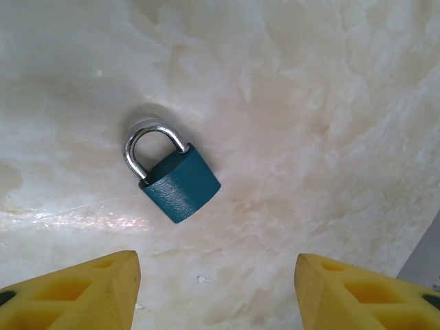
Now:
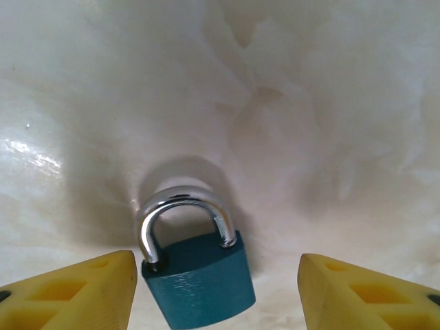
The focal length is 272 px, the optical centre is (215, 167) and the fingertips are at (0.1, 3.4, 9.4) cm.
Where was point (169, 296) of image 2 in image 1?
[162, 198]
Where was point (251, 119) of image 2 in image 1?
[175, 67]
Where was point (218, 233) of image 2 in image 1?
[177, 146]
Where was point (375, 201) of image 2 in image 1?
[268, 98]
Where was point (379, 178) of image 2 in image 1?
[264, 82]
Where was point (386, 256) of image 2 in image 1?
[292, 134]
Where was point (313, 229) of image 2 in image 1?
[239, 129]
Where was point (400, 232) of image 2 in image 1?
[293, 115]
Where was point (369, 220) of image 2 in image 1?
[270, 112]
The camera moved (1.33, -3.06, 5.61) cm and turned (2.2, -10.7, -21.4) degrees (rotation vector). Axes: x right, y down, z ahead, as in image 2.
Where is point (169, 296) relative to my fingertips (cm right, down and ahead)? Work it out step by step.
Same point in image 1: (162, 198)
Lens distortion: small
Without the rotation = (162, 198) rotated by (-2.2, 10.7, 21.4) degrees = (203, 196)
Parallax in y = 196 − 296 = -100 px
Pixels from centre = 196 − 167 = 29 px
Depth = (focal length × move down − pixels from centre × move ahead) ÷ parallax = (272 × (-3.06) − 29 × 5.61) ÷ (-100) = (-832.32 − 162.69) ÷ (-100) = -995.01 ÷ (-100) = 10.0 cm
Right of the camera = (x − centre x) × depth ÷ focal length = (169 − 215) × 10.0 ÷ 272 = -1.7 cm
Down from the camera = (y − centre y) × depth ÷ focal length = (296 − 167) × 10.0 ÷ 272 = 4.7 cm
Offset = (right, down, depth) − fingertips = (-1.7, 4.7, 10.0) − (0.1, 3.4, 9.4) = (-1.8, 1.3, 0.6) cm
Between the fingers? maybe
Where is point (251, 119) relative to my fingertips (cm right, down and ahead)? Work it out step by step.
Same point in image 1: (175, 67)
Lens distortion: small
Without the rotation = (175, 67) rotated by (-2.2, 10.7, 21.4) degrees = (262, 80)
Parallax in y = 80 − 119 = -39 px
Pixels from centre = 80 − 167 = -87 px
Depth = (focal length × move down − pixels from centre × move ahead) ÷ parallax = (272 × (-3.06) − (-87) × 5.61) ÷ (-39) = (-832.32 − (-488.07)) ÷ (-39) = -344.25 ÷ (-39) = 8.8 cm
Right of the camera = (x − centre x) × depth ÷ focal length = (251 − 215) × 8.8 ÷ 272 = 1.2 cm
Down from the camera = (y − centre y) × depth ÷ focal length = (119 − 167) × 8.8 ÷ 272 = -1.6 cm
Offset = (right, down, depth) − fingertips = (1.2, -1.6, 8.8) − (0.1, 3.4, 9.4) = (1.1, -5.0, -0.6) cm
Between the fingers? no
